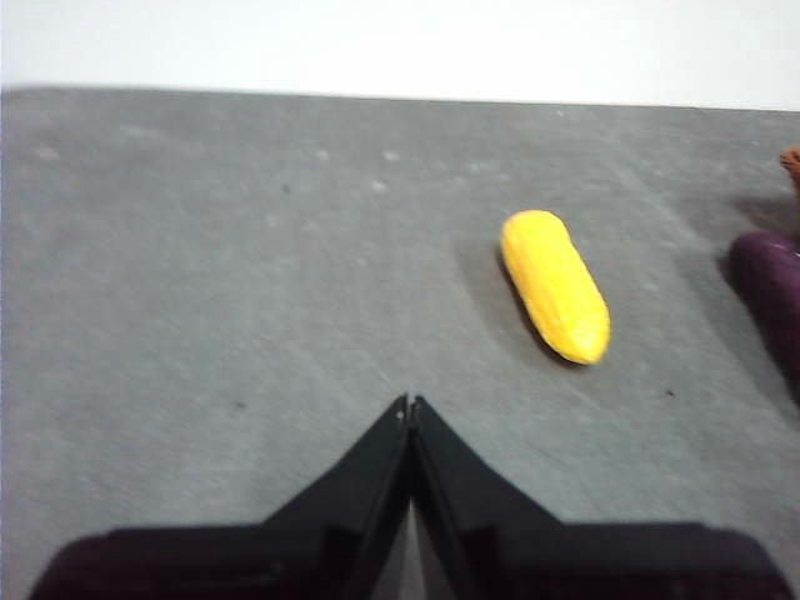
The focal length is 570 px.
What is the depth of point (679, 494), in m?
0.245
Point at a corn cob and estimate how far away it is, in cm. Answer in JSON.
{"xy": [556, 285], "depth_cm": 31.5}
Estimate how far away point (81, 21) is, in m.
0.605
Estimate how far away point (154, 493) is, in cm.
22.6
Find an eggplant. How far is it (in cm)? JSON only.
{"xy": [774, 285], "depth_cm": 34.4}
